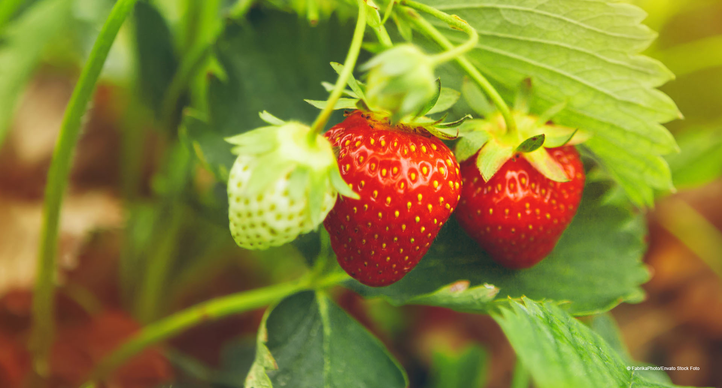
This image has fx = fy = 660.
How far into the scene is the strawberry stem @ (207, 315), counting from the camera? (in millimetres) The depth is 180 millimetres.
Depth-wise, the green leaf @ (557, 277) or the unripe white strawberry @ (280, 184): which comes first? The unripe white strawberry, it seems.
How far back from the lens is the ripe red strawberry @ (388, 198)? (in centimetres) Somewhere near 14.2 centimetres.
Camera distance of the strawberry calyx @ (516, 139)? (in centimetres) It's about 15.9 centimetres away.
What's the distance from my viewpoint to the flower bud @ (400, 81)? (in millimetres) Somewhere near 123 millimetres.
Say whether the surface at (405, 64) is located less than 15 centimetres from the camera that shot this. yes
